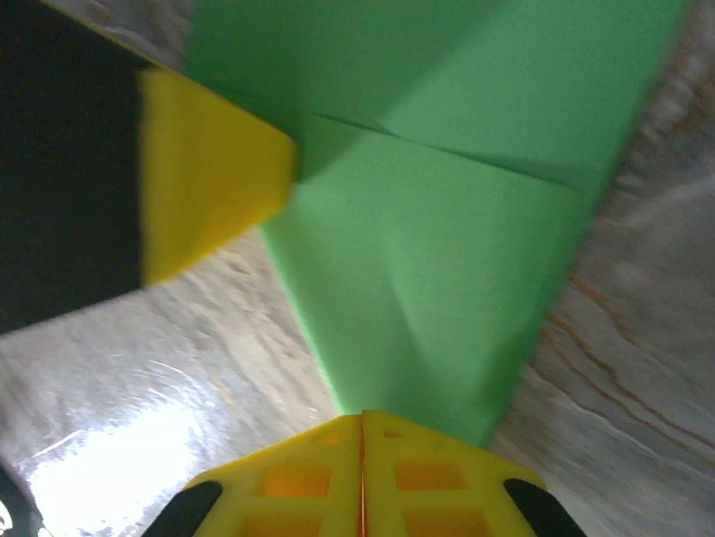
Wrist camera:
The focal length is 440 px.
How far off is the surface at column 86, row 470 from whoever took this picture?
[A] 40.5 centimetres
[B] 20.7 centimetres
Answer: B
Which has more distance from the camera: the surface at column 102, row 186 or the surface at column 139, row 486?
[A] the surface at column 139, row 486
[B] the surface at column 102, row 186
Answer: A
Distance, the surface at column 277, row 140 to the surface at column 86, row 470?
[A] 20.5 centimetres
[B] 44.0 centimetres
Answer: A
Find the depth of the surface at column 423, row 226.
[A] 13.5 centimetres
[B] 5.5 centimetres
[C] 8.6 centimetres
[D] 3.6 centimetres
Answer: C
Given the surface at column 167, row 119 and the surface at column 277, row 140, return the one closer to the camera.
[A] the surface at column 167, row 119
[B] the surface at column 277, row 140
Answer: A
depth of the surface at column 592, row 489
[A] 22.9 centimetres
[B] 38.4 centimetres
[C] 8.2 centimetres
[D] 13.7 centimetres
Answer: C
